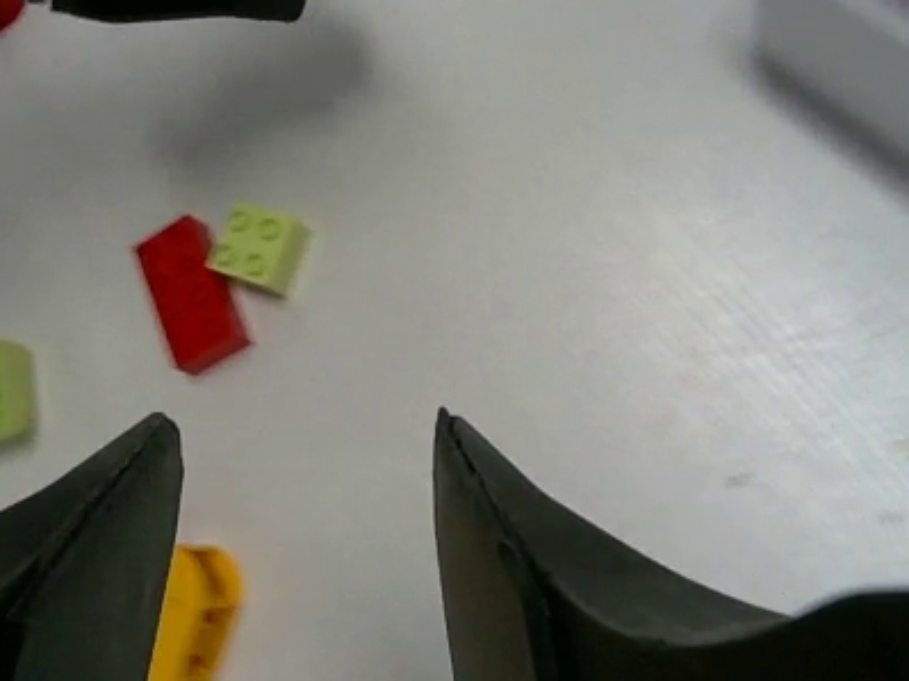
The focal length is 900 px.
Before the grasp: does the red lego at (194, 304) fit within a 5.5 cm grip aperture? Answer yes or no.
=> Yes
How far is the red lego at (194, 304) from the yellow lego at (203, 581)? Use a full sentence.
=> The yellow lego at (203, 581) lies at a distance from the red lego at (194, 304) of about 11.6 cm.
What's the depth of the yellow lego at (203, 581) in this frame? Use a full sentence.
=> Measured from the camera, the yellow lego at (203, 581) is 34.4 cm away.
